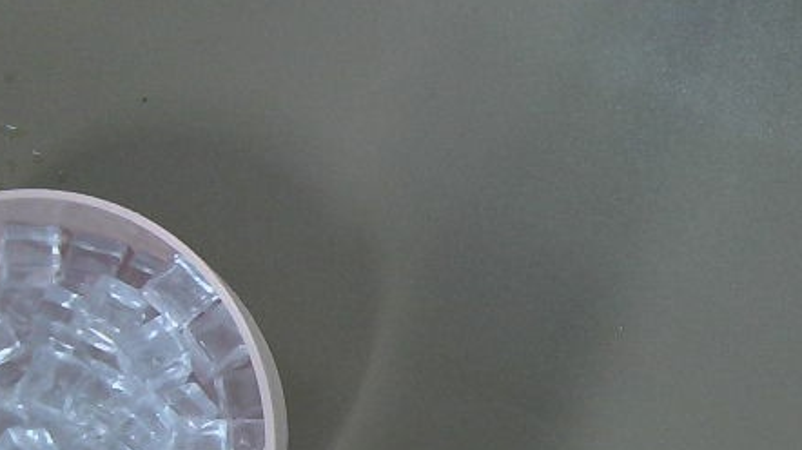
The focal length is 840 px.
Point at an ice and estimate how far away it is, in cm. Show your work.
Pixel: (180, 293)
Opposite edges: (161, 272), (198, 315)
Span in the image = √((198 - 161)² + (315 - 272)²) = 57 px
True span ≈ 2.2 cm
Distance from the camera = focal length · true span / span in the image = 840 · 2.2 / 57 = 32.4 cm
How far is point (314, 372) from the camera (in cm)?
40.3
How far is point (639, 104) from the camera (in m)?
0.40
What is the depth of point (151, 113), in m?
0.42
